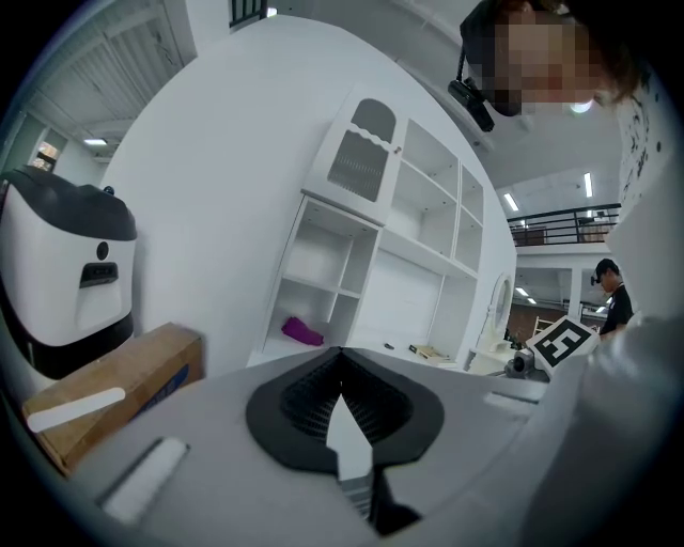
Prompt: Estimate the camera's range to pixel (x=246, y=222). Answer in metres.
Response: around 0.611 m

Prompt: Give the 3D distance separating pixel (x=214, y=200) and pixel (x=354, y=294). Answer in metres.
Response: around 0.708 m

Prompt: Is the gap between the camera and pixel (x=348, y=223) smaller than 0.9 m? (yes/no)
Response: yes

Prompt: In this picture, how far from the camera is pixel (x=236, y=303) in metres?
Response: around 0.607 m

